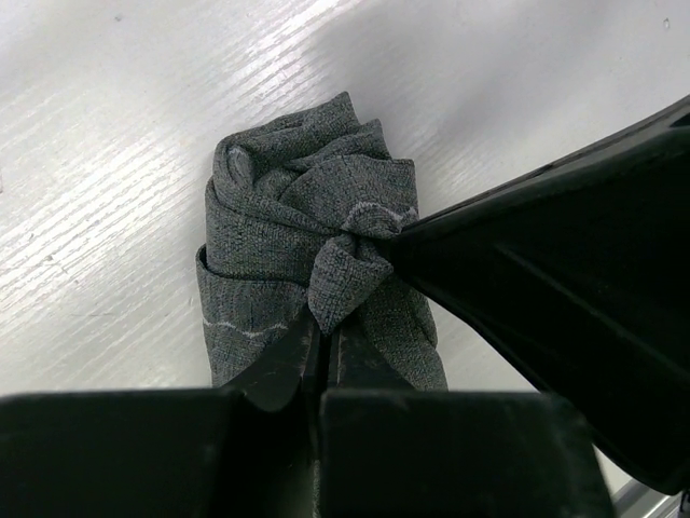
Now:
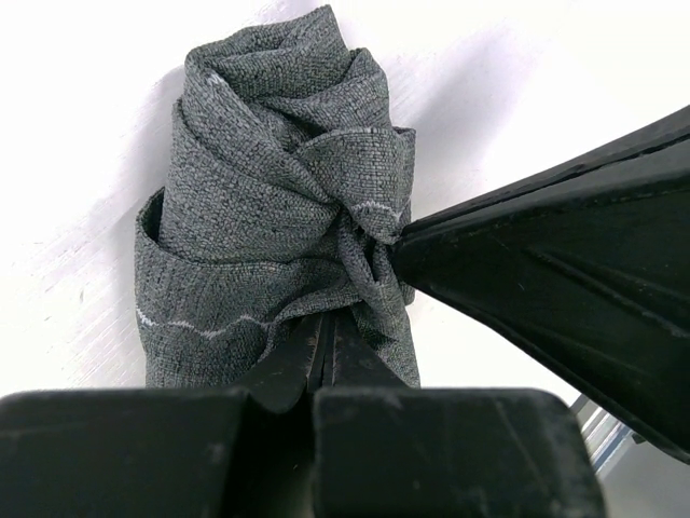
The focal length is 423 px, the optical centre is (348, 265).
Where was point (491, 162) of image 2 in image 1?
hidden
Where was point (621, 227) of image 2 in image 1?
moved
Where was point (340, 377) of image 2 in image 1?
on the gripper
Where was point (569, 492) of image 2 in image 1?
on the gripper
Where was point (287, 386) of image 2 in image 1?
on the gripper
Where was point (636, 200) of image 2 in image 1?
moved
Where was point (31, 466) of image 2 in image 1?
on the gripper
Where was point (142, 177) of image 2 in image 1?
hidden
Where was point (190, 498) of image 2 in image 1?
on the gripper
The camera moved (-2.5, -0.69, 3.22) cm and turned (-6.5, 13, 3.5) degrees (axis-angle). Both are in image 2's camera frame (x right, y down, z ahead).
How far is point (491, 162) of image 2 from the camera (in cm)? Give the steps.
Same point in image 1: hidden, so can't triangulate
Estimated depth ≈ 17.5 cm
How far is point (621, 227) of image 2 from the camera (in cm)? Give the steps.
Same point in image 1: it moved, so can't triangulate
Estimated depth ≈ 7.9 cm
